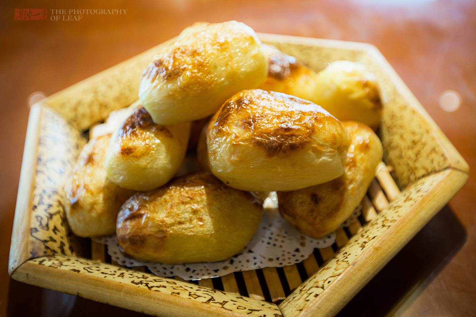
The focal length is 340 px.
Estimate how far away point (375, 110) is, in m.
0.200
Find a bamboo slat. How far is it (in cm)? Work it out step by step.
Pixel: (387, 182)
Opposite edges: (379, 164), (394, 198)
Size in the image = √((394 − 379)² + (198 − 164)²) = 37 px
Physical size ≈ 2.2 cm
Distance from the camera = focal length × physical size / size in the image = 340 × 2.2 / 37 = 20.2 cm
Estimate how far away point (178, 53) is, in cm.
16.1
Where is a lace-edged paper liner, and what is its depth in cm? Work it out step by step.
Pixel: (254, 253)
Opposite edges: (112, 258), (355, 220)
Size in the image = √((355 − 112)² + (258 − 220)²) = 246 px
Physical size ≈ 13.0 cm
Distance from the camera = focal length × physical size / size in the image = 340 × 13.0 / 246 = 18.0 cm
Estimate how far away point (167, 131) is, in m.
0.169
